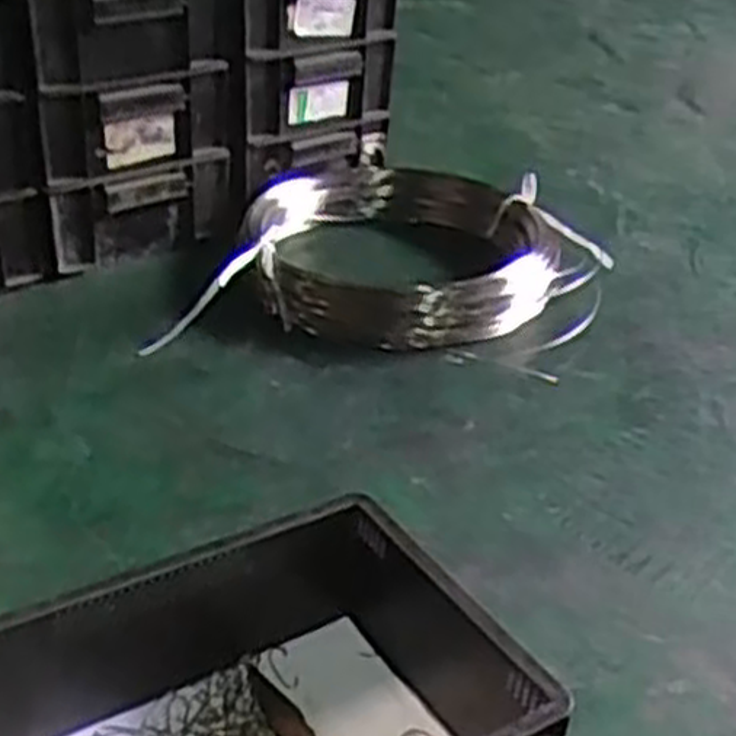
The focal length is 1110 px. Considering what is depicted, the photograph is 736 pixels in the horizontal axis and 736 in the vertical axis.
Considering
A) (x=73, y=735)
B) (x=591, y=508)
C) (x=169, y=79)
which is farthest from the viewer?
(x=169, y=79)

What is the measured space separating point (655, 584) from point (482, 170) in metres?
0.916

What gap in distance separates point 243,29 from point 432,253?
37.2 centimetres

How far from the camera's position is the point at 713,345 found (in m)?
1.263

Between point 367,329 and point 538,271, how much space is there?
239mm

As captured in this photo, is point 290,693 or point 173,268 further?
point 173,268

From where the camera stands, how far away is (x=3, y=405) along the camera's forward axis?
1.088 m

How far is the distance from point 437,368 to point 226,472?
27.4 cm

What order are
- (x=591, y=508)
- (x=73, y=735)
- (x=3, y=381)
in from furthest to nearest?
(x=3, y=381), (x=591, y=508), (x=73, y=735)

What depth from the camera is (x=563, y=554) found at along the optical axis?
0.938m

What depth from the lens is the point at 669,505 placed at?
1003mm

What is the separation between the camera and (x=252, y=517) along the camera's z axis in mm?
953

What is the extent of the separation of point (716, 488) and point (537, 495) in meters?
0.169

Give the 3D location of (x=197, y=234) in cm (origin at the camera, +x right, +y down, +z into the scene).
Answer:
(-21.5, -16.7, 141.3)

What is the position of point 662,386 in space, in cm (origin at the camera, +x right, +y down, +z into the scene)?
(31.6, 2.0, 117.6)

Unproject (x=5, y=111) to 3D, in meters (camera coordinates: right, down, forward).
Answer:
(-0.378, -0.267, 1.181)

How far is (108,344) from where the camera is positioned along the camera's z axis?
1225mm

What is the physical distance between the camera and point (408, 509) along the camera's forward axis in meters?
0.977

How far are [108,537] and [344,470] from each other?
8.87 inches

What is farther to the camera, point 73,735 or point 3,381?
point 3,381

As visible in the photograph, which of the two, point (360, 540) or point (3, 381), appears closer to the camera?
point (360, 540)

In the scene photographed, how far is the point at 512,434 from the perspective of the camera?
1094mm

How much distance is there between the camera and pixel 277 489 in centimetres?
99.7
